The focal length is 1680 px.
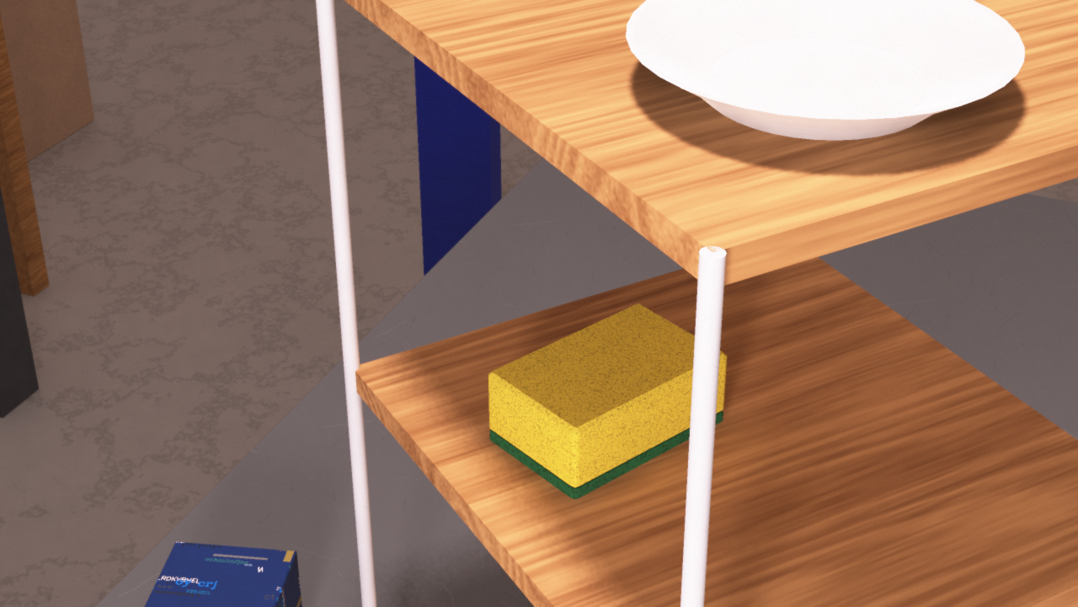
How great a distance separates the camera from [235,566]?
0.991 meters

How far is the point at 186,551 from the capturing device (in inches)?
39.49

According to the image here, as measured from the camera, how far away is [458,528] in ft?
3.716

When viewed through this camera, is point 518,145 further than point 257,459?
Yes

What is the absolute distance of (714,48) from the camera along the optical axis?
64.9cm

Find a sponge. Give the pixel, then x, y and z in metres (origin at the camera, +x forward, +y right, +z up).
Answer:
(598,400), at (0.776, 0.027, -0.045)

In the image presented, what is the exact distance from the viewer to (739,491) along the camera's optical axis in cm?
78.3

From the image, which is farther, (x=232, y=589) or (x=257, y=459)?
(x=257, y=459)

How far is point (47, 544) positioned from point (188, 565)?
169.5cm

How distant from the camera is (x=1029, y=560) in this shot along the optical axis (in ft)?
2.429

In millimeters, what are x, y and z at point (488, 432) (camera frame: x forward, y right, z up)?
(824, -25, -63)

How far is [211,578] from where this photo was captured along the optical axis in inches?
38.66

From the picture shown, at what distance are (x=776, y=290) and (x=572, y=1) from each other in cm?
28.5

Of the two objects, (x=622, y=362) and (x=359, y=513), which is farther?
(x=359, y=513)

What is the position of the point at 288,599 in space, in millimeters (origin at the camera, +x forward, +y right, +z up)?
(991, -148, -175)

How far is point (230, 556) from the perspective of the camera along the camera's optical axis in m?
0.999

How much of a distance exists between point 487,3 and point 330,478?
0.549m

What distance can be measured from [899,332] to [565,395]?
22.0cm
